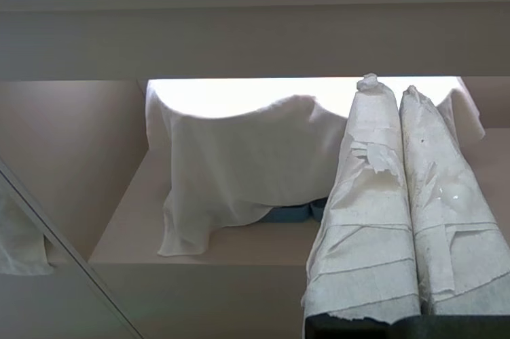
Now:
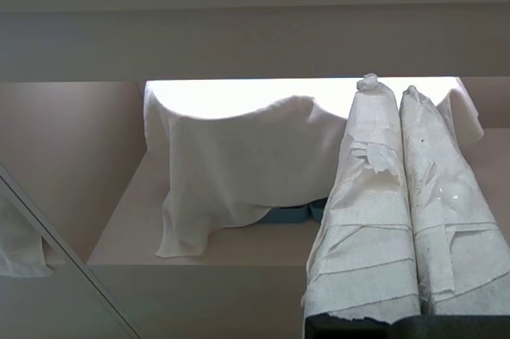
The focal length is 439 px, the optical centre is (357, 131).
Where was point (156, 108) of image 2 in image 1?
[158, 107]
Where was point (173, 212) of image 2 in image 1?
[174, 211]
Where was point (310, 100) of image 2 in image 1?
[311, 99]
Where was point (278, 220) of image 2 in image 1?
[279, 219]
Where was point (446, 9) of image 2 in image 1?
[448, 9]
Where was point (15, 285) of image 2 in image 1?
[16, 283]
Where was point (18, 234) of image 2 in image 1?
[20, 233]
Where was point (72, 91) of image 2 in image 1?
[74, 90]
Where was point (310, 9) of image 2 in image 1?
[311, 9]
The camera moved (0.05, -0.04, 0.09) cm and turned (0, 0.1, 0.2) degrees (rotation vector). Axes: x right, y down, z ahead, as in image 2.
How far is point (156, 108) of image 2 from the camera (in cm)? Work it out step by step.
Match in image 1: (158, 107)
Lens distortion: small
Without the rotation = (158, 107) rotated by (0, -0.1, -0.2) degrees = (157, 108)
Shift in x = 157 - 156 = 1 px, too small to triangulate
Estimated depth ~ 72.5 cm
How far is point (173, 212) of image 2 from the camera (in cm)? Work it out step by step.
Match in image 1: (174, 211)
Lens distortion: small
Without the rotation = (174, 211) rotated by (0, -0.1, -0.2) degrees = (173, 212)
Shift in x = 173 - 173 = 0 px, too small to triangulate
Estimated depth ~ 75.3 cm
